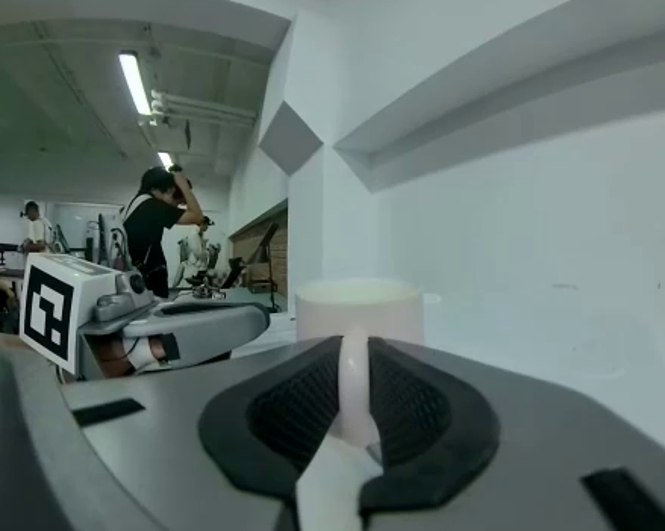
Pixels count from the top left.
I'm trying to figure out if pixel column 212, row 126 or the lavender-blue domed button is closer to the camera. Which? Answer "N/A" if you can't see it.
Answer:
N/A
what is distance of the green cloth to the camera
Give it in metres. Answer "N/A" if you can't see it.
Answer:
N/A
